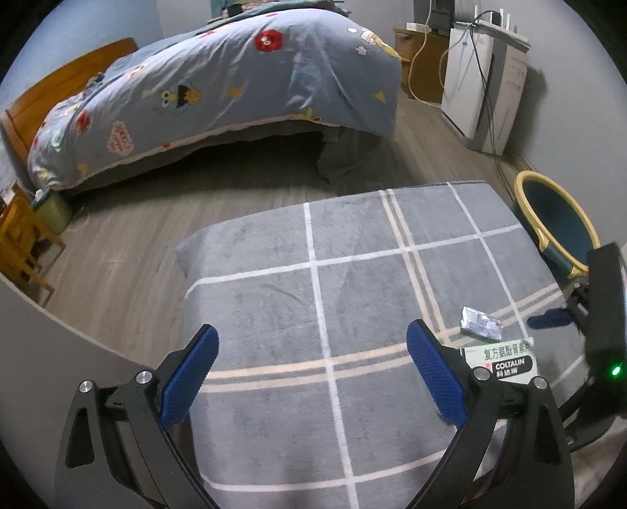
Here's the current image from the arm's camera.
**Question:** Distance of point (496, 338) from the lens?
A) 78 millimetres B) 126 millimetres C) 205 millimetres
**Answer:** C

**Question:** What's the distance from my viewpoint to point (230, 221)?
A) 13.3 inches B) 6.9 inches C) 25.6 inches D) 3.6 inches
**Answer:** A

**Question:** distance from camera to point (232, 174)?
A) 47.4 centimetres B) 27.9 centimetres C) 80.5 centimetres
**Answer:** C

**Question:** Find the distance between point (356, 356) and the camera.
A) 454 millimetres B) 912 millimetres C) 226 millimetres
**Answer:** C

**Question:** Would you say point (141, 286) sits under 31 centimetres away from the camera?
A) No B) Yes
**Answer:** A

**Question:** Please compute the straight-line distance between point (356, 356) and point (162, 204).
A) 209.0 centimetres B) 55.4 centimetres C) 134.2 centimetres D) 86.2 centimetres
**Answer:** D

